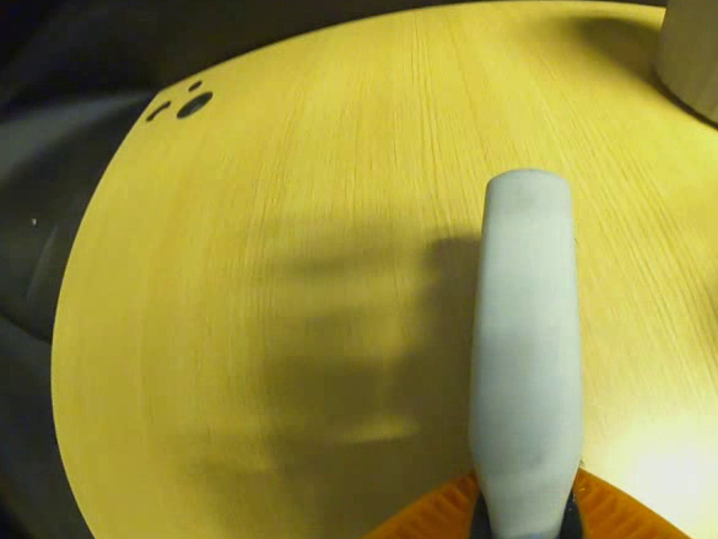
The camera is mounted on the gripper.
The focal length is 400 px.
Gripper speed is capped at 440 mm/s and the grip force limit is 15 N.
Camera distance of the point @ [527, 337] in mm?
approximately 98 mm
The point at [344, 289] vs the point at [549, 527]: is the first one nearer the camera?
no
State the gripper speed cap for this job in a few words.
440 mm/s
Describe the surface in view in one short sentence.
It is a light, yellowish wood-grain surface with a curved edge.
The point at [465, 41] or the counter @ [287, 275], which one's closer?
the counter @ [287, 275]
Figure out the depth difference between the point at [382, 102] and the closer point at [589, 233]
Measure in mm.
approximately 88 mm
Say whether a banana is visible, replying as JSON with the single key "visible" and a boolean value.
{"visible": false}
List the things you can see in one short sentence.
A long pale grey handle-like object, something orange at the bottom edge, a wood-grain surface, and part of a pale object in the top right corner.
